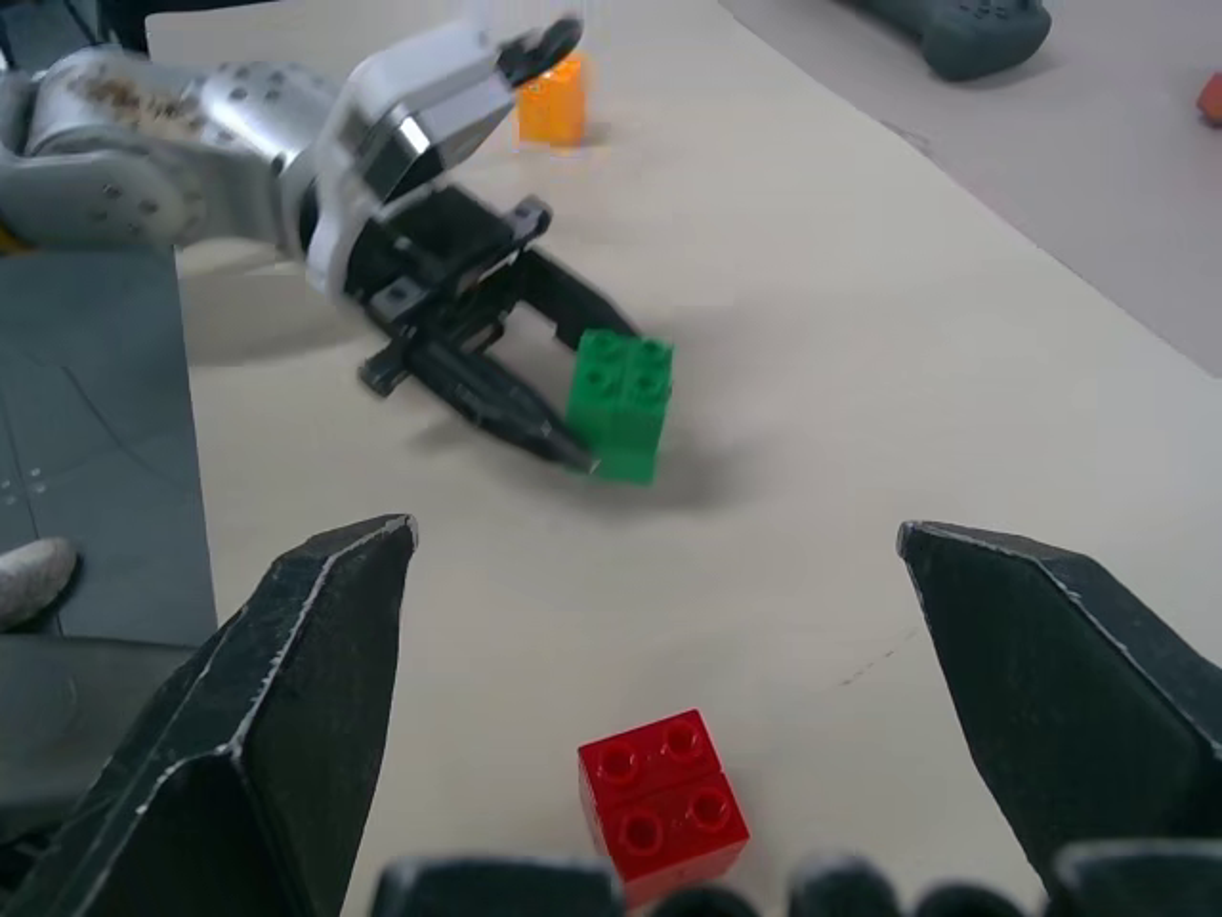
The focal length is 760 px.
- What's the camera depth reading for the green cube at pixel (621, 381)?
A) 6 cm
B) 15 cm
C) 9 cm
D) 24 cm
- D
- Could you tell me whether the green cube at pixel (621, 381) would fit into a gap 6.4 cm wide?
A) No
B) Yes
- B
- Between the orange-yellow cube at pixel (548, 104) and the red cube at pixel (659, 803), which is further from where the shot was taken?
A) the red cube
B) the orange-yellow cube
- B
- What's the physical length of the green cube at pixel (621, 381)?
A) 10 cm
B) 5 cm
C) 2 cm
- B
